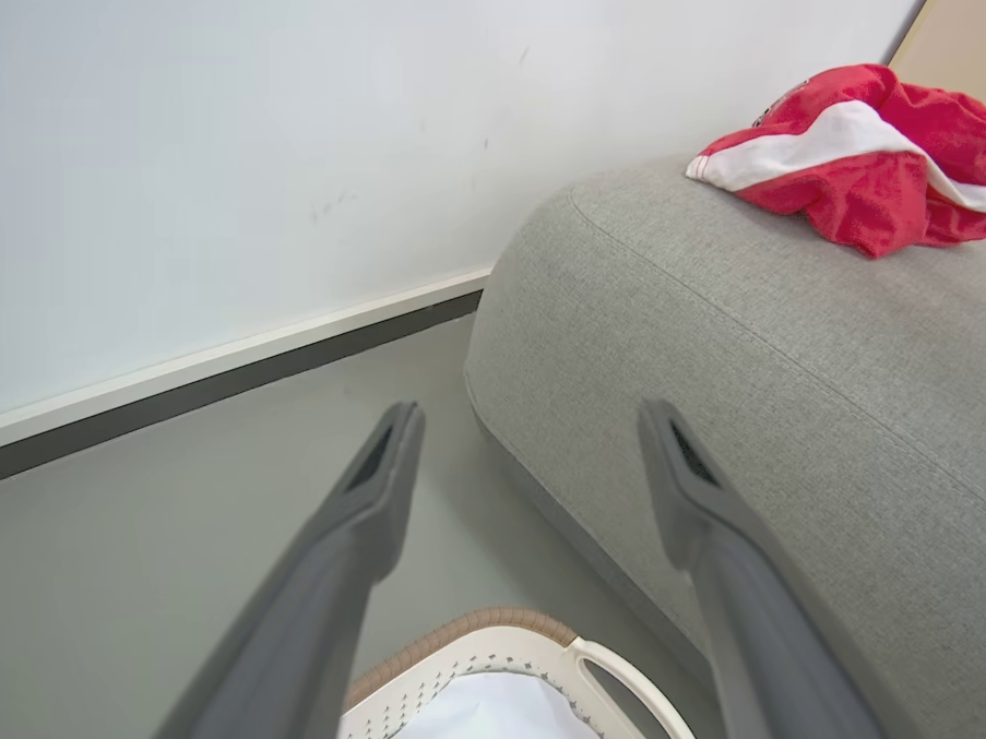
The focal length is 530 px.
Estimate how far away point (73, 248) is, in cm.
40.1
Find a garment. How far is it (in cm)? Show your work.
Pixel: (869, 152)
Endpoints: (830, 240), (898, 80)
Span in the image = sqrt((898 - 830)^2 + (240 - 80)^2) = 174 px
Physical span: about 11.4 cm
Distance from the camera = focal length * physical span / span in the image = 530 * 11.4 / 174 = 34.7 cm
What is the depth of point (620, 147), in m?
0.812
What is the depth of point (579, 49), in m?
0.627
